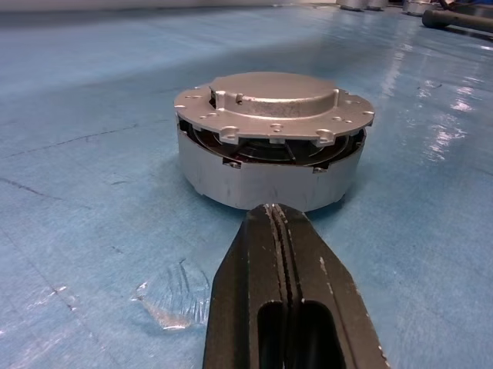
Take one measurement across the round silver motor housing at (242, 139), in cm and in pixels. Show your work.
Actual size ≈ 8.2 cm
Opposite edges: (178, 138), (362, 143)
Size in pixels = √((362 - 178)² + (143 - 138)²) = 184 px
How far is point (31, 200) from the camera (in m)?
0.137
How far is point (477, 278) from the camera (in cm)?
12.1
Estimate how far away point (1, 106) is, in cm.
21.2
